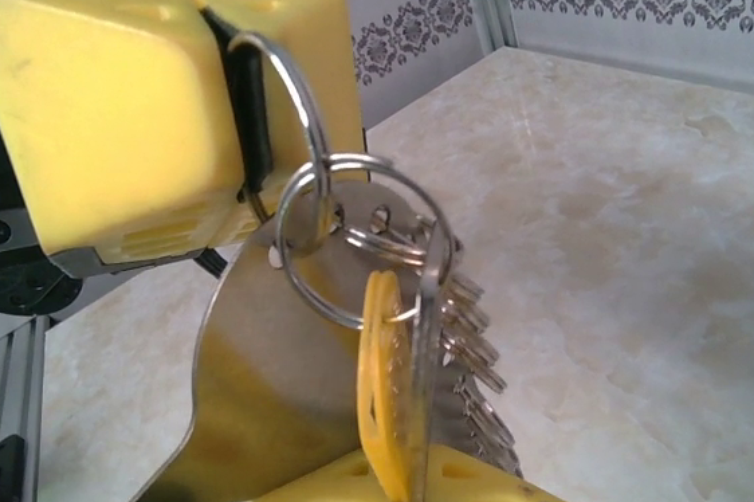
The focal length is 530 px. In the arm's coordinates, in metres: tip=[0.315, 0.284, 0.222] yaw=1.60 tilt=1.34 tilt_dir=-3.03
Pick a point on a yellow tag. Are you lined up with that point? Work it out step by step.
Yellow tag: at (377, 377)
Where the gripper would land if it went straight down: (410, 474)
Offset right in the picture ≈ 0.008 m, ignoring height (the point only appears left of the landing spot because of the viewpoint)
Offset up in the picture ≈ -0.008 m, ignoring height (the point only appears above the landing spot because of the viewpoint)
Picture right, in the arm's axes = (cos(yaw), sin(yaw)) = (cos(1.60), sin(1.60)) = (-0.029, 1.000)
Picture up, in the arm's axes = (-sin(yaw), cos(yaw)) = (-1.000, -0.029)
Move = offset right × picture right + offset up × picture up = 0.008 × (-0.029, 1.000) + (-0.008) × (-1.000, -0.029) = (0.008, 0.008) m
Target = tip + move = (0.315, 0.284) + (0.008, 0.008) = (0.323, 0.292) m
Distance to move = √(0.008² + 0.008²) = 0.011 m
Lined up (within 0.02 m)? 0.011 < 0.02, so yes
